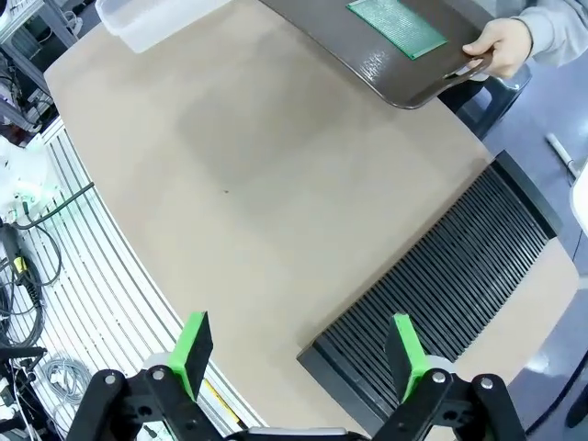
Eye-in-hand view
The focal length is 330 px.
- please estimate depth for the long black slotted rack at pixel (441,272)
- 0.468 metres
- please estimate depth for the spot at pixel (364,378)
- 0.440 metres
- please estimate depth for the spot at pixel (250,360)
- 0.470 metres
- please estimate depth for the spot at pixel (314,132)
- 0.536 metres
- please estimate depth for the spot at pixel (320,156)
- 0.528 metres
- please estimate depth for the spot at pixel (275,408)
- 0.454 metres
